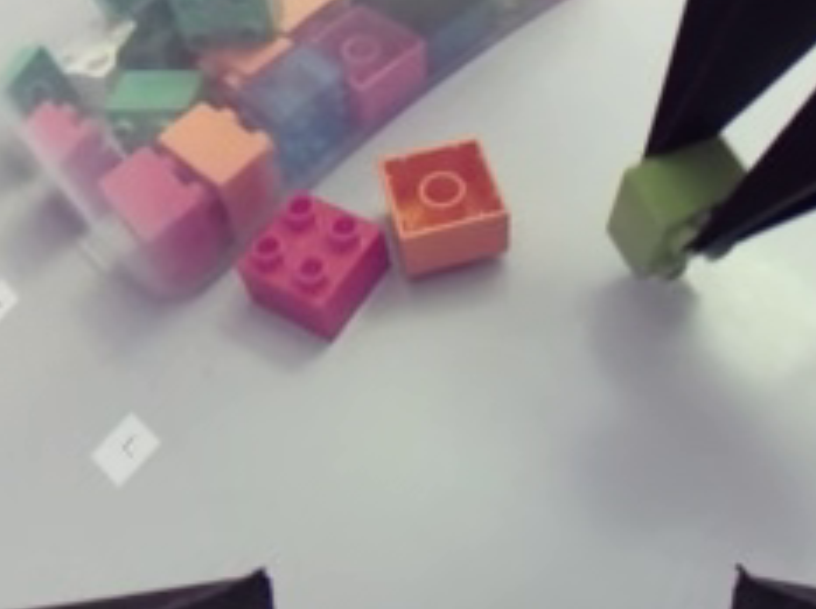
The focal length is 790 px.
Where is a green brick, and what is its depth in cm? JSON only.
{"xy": [663, 204], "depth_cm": 19.1}
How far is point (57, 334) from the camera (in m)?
0.230
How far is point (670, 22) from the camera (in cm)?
29.1
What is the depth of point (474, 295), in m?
0.234
